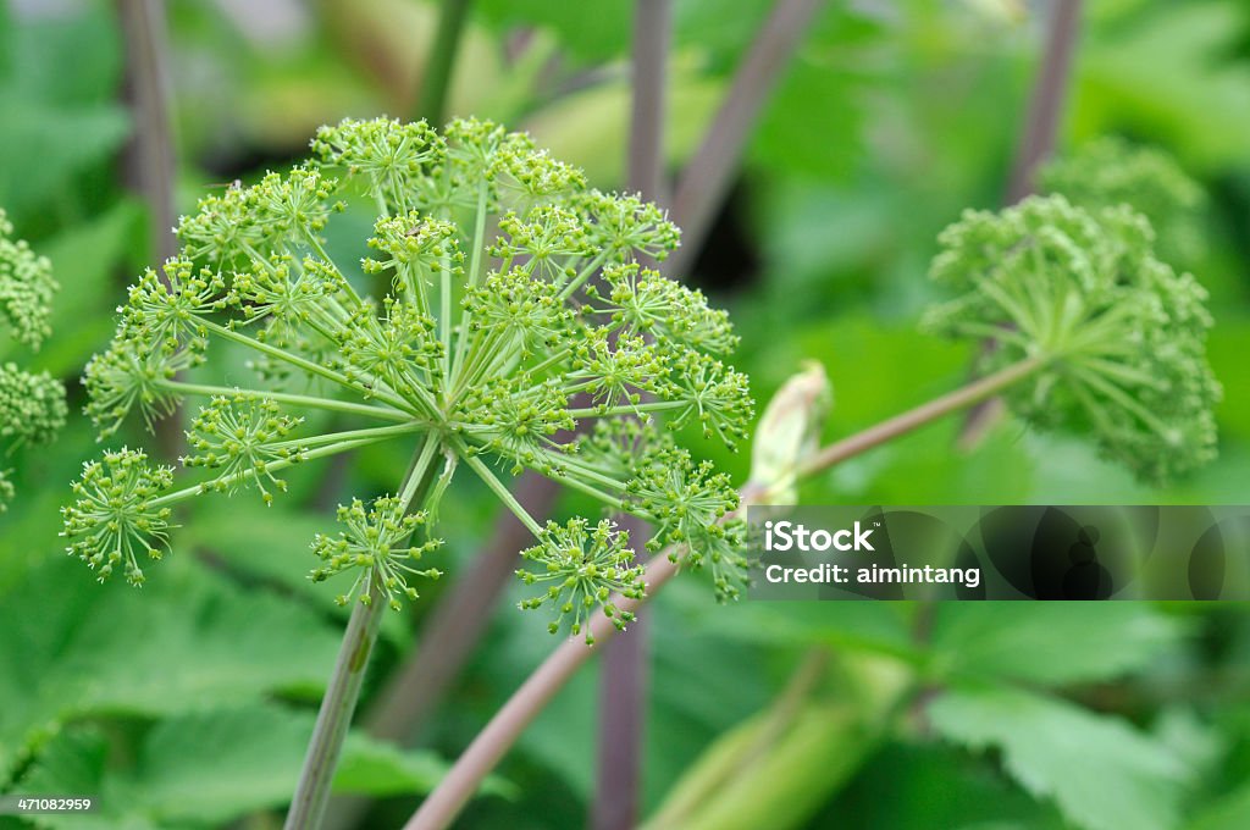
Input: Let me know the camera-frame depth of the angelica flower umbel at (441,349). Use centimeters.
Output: Looks like 42.7 cm.
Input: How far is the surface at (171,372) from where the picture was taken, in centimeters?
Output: 44.2 cm.
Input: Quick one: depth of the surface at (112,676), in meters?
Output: It's about 0.569 m away.
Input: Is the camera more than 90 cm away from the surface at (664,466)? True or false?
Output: false
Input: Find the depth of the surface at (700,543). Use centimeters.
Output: The depth is 44.1 cm.
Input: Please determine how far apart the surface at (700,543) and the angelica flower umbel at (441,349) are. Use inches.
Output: That's roughly 2.8 in.
